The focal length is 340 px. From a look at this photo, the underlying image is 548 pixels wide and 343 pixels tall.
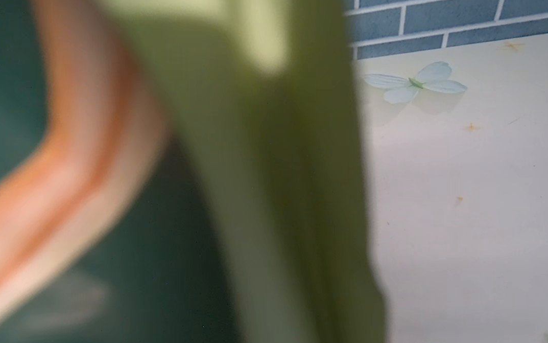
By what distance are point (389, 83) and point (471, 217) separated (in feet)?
0.758

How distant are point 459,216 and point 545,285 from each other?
2.64 inches

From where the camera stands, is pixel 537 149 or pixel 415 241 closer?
pixel 415 241

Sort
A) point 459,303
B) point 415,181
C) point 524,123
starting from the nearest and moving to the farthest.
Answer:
point 459,303, point 415,181, point 524,123

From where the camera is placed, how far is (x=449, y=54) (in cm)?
49.5

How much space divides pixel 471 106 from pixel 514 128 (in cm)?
5.2

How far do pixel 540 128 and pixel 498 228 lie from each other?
5.63 inches

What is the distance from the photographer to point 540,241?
241 mm

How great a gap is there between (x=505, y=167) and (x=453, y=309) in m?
0.151

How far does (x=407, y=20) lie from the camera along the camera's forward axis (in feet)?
1.701

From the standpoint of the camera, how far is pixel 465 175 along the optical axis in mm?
304

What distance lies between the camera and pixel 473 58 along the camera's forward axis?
47.4cm

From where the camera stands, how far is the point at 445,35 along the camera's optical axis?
1.699 feet

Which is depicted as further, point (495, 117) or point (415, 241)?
point (495, 117)

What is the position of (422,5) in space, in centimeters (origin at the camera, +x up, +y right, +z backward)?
(20.2, 19.7, -50.5)

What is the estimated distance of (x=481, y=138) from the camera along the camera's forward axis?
34.0 cm

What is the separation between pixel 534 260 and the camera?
230 mm

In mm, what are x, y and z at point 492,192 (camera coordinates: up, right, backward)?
(-18, 172, -284)

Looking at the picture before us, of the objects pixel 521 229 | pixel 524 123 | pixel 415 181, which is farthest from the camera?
pixel 524 123

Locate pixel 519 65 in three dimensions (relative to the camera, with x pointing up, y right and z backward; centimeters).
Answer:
(11.3, 28.8, -44.2)

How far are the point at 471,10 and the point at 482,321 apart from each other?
42.5 centimetres

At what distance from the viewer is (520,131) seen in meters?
0.341

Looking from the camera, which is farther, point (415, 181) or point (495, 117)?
point (495, 117)
